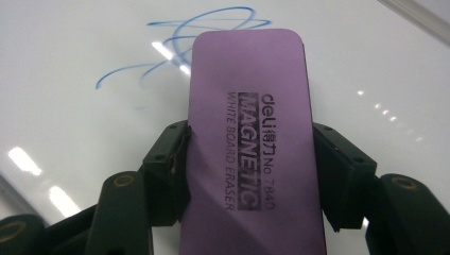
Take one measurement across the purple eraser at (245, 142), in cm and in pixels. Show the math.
Real size ≈ 4.3 cm
Opposite edges: (190, 142), (312, 142)
Size in pixels = 312 - 190 = 122 px
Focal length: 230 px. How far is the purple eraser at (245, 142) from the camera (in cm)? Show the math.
Distance from the camera = focal length · real size / size in pixels = 230 · 4.3 / 122 = 8.1 cm
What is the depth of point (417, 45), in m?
0.16
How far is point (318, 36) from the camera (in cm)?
15.0
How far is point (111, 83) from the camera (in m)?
0.12
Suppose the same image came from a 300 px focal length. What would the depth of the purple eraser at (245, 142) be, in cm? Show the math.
Distance from the camera = focal length · real size / size in pixels = 300 · 4.3 / 122 = 10.6 cm
